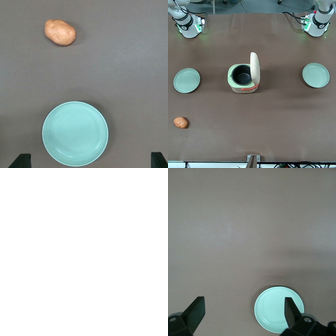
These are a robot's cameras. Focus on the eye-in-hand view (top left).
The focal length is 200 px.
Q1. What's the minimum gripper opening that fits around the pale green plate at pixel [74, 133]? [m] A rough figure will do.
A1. about 0.20 metres

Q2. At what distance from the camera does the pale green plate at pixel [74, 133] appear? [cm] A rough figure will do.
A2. about 63 centimetres

